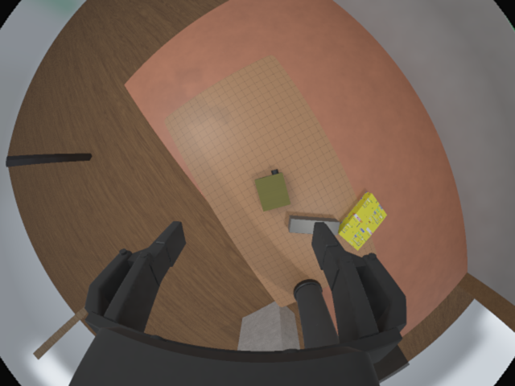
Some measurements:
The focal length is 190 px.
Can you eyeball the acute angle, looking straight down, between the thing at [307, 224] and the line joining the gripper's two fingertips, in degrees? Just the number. 5
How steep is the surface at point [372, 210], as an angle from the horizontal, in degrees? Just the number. 16
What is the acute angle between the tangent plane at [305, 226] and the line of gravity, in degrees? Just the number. 90
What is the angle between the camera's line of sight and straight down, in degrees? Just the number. 9
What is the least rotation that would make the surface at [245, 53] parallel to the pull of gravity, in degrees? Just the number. 90
